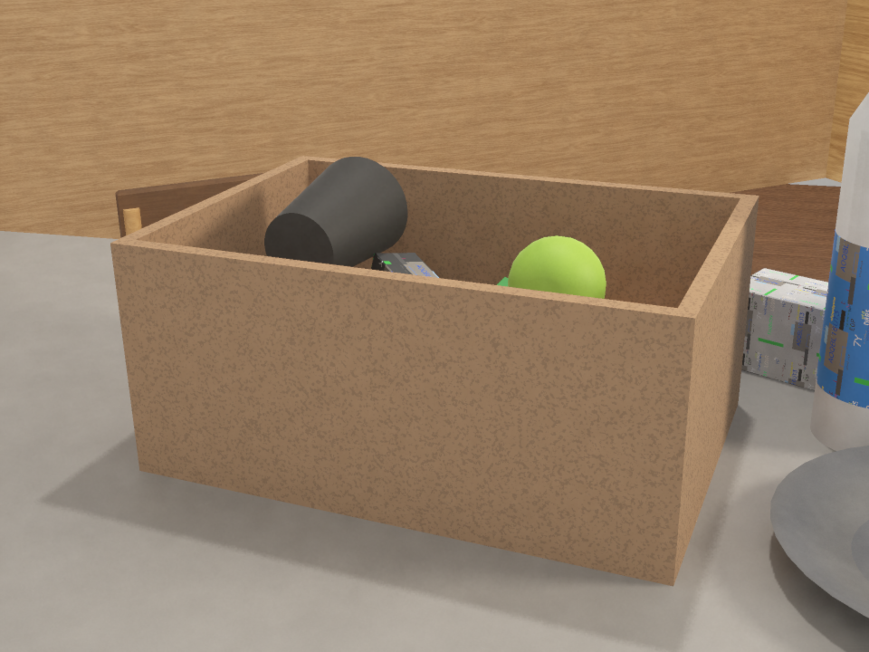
The depth of the cup at pixel (341, 215) is 767 millimeters.
The depth of the point at (763, 349) is 911 millimeters.
The depth of the point at (214, 595) is 646 millimeters.
The depth of the point at (256, 146) is 3979 millimeters.
The depth of the point at (665, 39) is 4569 millimeters.
